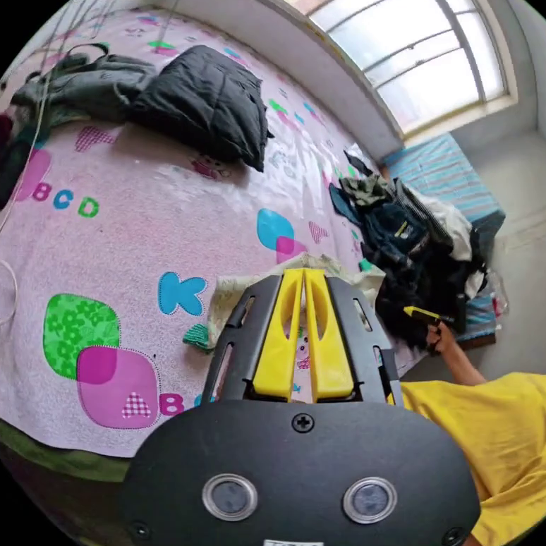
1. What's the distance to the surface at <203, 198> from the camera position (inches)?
16.5 inches
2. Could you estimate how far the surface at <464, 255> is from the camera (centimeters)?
85.2 centimeters
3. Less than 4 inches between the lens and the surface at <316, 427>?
yes
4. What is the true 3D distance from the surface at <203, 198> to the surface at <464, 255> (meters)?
1.397 meters
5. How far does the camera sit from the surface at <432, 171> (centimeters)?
148.8 centimeters
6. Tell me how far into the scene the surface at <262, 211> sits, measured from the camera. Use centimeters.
52.3 centimeters
